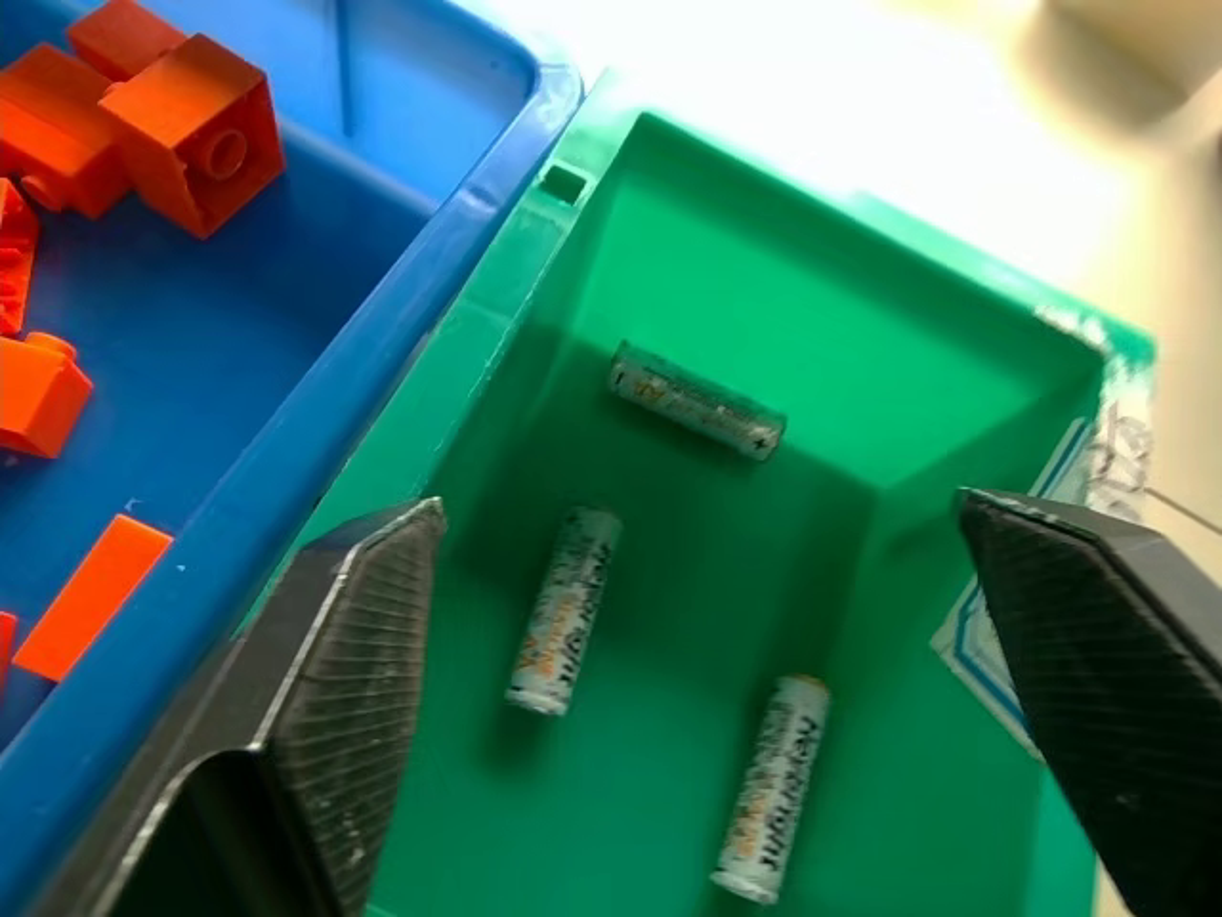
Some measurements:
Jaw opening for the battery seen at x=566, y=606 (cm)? 1.5 centimeters
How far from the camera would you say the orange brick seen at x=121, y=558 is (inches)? 5.9 inches
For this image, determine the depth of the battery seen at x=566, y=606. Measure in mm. 184 millimeters
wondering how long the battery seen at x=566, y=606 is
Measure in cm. 5.2 centimeters
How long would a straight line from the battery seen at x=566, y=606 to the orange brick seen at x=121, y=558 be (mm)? 95 millimeters
